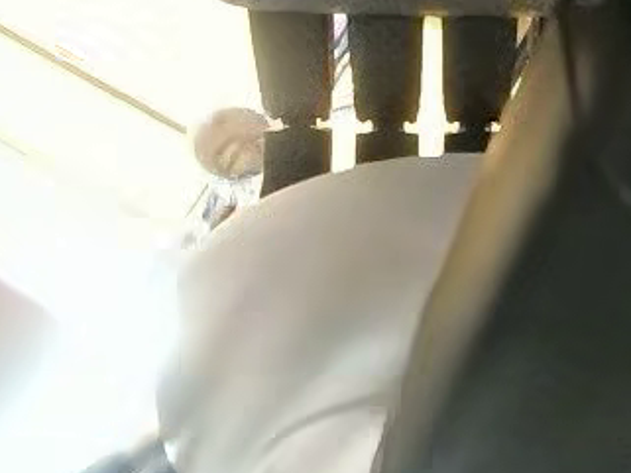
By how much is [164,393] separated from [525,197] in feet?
0.269

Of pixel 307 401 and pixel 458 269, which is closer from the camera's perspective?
pixel 458 269

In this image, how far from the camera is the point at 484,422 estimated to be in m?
0.070

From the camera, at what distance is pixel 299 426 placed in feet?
0.356

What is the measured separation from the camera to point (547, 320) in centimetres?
6.0

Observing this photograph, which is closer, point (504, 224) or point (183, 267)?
point (504, 224)

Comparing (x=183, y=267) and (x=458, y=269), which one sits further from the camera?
(x=183, y=267)

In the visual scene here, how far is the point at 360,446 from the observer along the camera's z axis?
0.343 ft

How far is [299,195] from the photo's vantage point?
0.324ft

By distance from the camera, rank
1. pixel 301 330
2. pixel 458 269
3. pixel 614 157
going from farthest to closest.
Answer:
1. pixel 301 330
2. pixel 458 269
3. pixel 614 157

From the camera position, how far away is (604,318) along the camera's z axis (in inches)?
2.26

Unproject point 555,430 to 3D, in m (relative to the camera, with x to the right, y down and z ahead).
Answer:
(0.027, 0.023, 0.067)

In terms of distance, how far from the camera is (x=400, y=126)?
5.13 inches

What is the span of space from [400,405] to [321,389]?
0.021 meters

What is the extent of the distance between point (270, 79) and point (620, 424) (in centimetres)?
9.3

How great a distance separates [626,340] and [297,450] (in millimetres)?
68

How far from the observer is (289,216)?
0.099m

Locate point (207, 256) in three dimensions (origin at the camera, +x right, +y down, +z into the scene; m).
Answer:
(-0.017, 0.003, 0.106)

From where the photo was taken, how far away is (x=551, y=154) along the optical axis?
58mm

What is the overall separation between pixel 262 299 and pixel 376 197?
0.025 meters

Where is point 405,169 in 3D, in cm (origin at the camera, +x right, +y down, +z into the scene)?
(1.3, -1.0, 8.9)

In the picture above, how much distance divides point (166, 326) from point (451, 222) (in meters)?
0.055

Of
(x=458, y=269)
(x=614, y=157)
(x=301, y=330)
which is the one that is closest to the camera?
(x=614, y=157)
